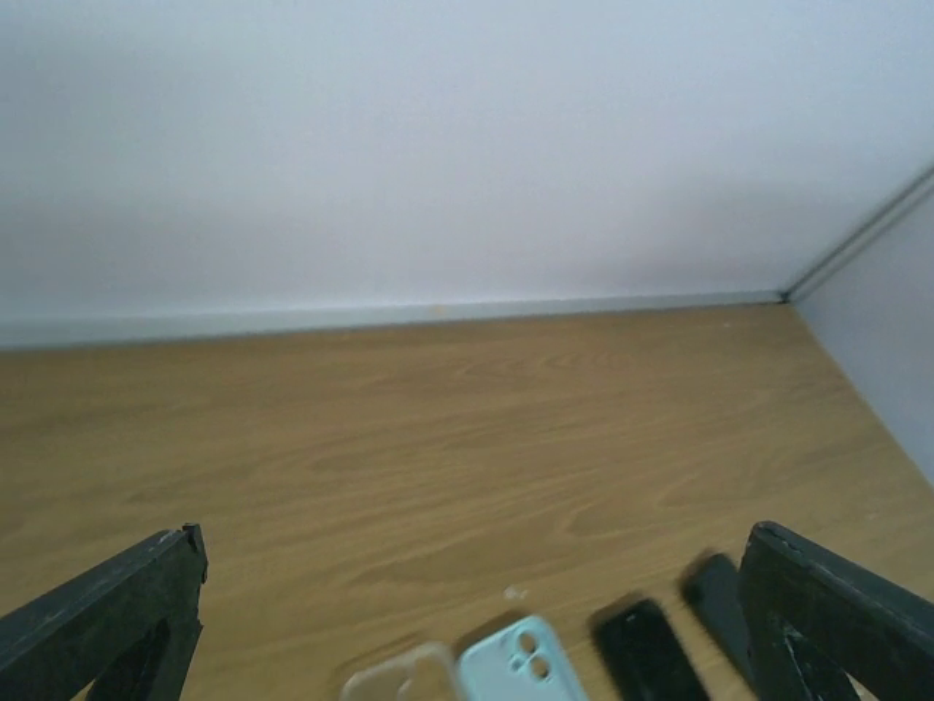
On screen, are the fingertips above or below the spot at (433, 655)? above
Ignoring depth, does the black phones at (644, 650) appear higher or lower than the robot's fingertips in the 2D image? lower
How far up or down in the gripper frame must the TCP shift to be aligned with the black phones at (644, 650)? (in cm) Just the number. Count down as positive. 32
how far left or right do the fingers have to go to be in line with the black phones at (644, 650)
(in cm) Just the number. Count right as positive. 14
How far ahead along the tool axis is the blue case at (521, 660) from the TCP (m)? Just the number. 0.20
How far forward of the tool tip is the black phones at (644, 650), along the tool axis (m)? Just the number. 0.23
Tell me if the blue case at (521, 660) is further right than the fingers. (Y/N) Y
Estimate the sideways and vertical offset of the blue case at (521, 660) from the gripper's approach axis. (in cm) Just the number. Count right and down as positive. [4, 30]
